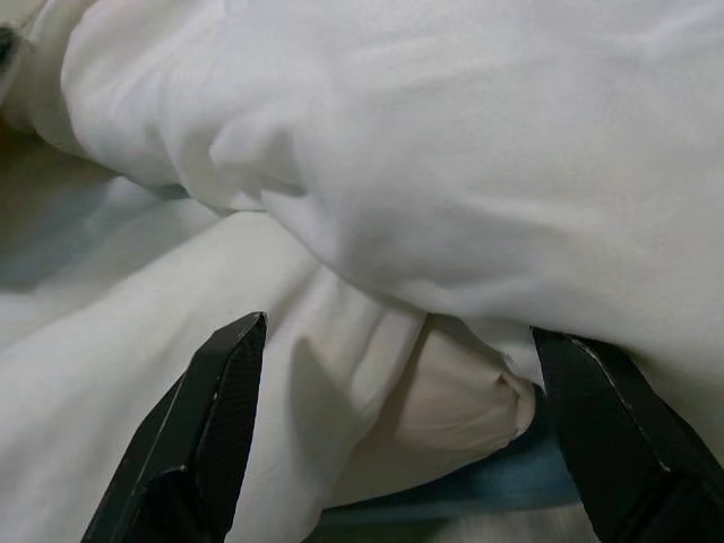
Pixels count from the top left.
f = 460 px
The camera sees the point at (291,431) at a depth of 133 millimetres.
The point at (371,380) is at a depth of 143 millimetres.
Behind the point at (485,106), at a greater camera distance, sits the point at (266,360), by 52 millimetres.
